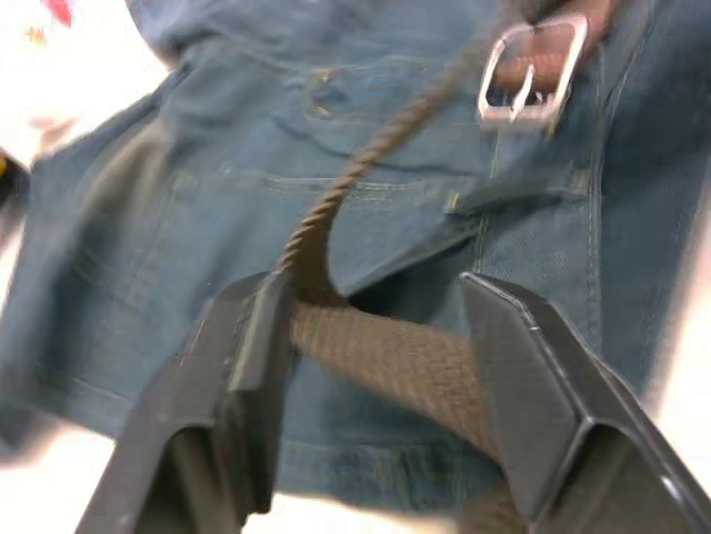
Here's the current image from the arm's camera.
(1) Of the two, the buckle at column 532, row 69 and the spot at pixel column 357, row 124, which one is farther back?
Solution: The spot at pixel column 357, row 124
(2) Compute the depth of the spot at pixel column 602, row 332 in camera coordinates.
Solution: About 14 cm
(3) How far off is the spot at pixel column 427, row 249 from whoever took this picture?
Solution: About 18 cm
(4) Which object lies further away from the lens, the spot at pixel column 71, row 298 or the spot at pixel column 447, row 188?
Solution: The spot at pixel column 71, row 298
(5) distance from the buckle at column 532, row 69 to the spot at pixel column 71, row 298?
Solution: About 27 cm
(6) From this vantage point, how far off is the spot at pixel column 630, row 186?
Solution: About 15 cm
